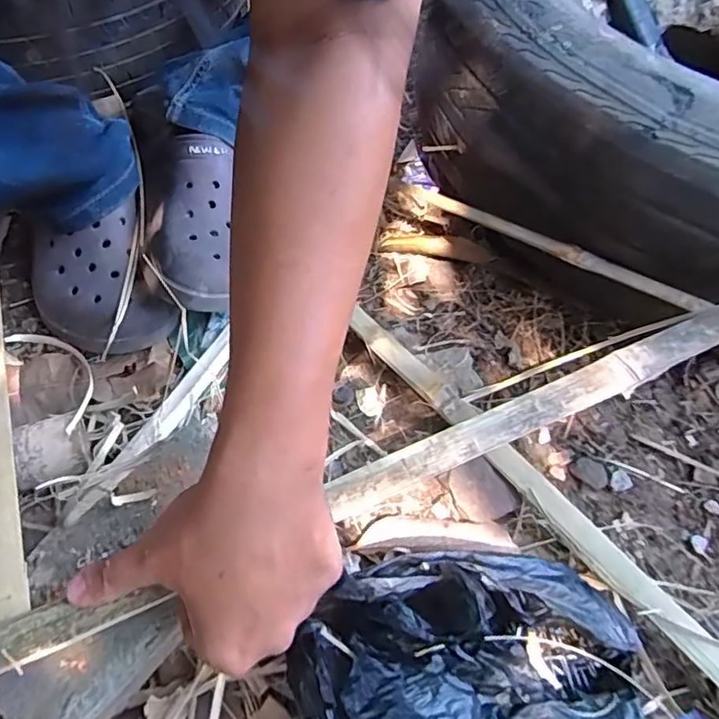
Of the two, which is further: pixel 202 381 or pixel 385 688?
pixel 202 381

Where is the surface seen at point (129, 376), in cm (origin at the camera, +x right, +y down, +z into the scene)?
(-19.0, 1.2, 44.7)

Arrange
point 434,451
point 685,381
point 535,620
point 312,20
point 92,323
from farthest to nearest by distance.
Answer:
point 685,381
point 92,323
point 535,620
point 434,451
point 312,20

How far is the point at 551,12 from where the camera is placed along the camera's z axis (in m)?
0.414

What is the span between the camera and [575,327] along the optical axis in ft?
1.756

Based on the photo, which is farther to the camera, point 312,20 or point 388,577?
point 388,577

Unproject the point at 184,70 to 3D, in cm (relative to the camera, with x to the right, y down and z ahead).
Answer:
(-16.0, -26.4, 45.5)

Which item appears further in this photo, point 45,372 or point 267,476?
point 45,372

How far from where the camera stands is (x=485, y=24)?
0.432 m

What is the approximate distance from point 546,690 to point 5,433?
0.368 metres

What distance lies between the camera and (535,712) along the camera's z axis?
0.384m

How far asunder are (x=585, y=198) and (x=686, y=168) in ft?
0.210

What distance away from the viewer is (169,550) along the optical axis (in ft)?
0.888

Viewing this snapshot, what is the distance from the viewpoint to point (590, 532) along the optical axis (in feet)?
1.417

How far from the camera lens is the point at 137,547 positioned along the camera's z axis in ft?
0.936

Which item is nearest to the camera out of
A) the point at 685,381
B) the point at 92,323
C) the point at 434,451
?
the point at 434,451

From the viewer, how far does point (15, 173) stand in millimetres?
336

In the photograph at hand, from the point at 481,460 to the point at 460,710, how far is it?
0.149 m

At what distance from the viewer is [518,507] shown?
1.459ft

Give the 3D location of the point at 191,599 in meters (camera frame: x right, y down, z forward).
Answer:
(-0.079, 0.106, 0.273)

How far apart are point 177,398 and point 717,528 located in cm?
41.8

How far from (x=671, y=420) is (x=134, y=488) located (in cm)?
42.7

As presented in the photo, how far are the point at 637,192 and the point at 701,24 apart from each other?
433 mm
